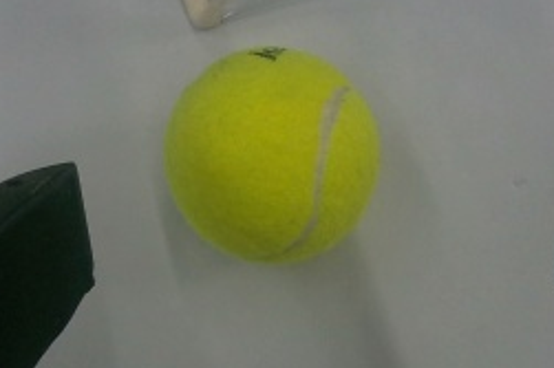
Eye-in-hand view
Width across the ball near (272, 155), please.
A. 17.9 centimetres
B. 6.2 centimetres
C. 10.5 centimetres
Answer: B
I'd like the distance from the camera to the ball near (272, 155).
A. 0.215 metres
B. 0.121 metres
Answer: B
